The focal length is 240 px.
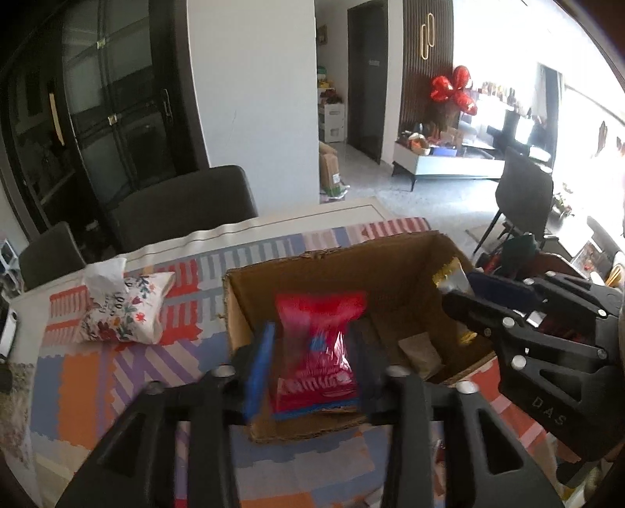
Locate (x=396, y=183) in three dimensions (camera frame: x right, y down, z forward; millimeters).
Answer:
(883, -837, 2225)

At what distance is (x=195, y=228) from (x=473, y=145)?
3.178 meters

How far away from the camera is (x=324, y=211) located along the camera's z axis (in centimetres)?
54.5

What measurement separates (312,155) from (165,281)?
1.131 meters

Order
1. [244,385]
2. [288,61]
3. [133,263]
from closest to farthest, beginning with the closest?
1. [244,385]
2. [133,263]
3. [288,61]

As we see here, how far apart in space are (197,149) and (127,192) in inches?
22.47

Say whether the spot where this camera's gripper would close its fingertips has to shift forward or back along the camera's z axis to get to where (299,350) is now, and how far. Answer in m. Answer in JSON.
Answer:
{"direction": "back", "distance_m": 0.028}

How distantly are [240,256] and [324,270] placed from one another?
244mm

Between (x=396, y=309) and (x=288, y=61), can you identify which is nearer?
(x=396, y=309)

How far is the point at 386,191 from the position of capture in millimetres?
2106

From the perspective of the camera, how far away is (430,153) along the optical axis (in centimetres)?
181.8

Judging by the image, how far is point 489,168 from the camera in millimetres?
2155

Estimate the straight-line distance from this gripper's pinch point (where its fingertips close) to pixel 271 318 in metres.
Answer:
0.147

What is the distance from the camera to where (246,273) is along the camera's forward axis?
0.209 m

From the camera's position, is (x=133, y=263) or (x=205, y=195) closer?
(x=133, y=263)

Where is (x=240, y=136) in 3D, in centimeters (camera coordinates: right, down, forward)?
(-34.6, -64.9, 104.9)

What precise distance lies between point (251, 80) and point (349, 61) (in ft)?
7.955

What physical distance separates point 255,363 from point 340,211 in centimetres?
49.5

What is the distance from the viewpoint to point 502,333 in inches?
3.27

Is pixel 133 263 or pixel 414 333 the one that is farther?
pixel 133 263

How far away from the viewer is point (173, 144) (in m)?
1.022

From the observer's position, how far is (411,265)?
0.878ft

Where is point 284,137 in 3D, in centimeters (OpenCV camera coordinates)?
(-13.3, -67.0, 112.8)

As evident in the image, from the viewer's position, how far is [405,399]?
0.061m

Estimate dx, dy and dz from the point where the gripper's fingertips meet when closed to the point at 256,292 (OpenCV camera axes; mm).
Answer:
(-52, -8, 101)

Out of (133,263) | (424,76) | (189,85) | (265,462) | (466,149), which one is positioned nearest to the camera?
(265,462)

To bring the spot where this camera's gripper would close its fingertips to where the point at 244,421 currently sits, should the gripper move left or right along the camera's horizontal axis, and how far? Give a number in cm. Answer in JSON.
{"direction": "left", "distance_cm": 2.0}
